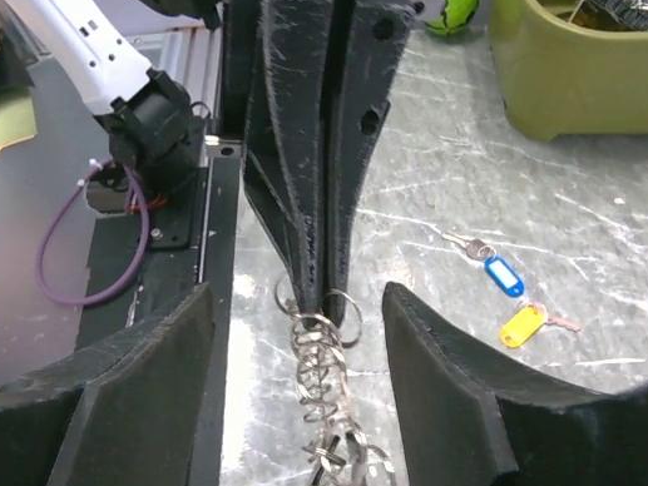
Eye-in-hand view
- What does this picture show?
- A close-up robot camera view shows dark gripper parts and a chain of metal rings above a scuffed grey surface, with keys on coloured tags, a green container and another robot arm nearby.
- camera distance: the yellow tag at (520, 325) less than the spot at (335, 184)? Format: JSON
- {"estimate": false}
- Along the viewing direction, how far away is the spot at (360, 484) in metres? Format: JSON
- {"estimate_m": 0.168}
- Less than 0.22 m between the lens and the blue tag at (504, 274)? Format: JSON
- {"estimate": false}
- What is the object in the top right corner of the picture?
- It is an olive-green container.
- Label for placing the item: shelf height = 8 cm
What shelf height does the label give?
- 8 cm
